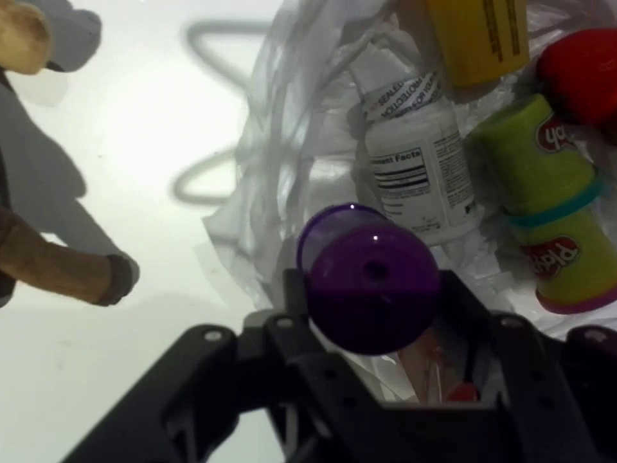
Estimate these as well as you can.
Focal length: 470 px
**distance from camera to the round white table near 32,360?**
Roughly 30.2 centimetres

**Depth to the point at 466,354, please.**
Roughly 13.9 centimetres

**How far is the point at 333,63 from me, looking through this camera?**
Roughly 25.1 centimetres

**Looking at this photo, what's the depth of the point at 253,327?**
Roughly 13.0 centimetres

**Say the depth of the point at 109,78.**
Roughly 25.6 centimetres

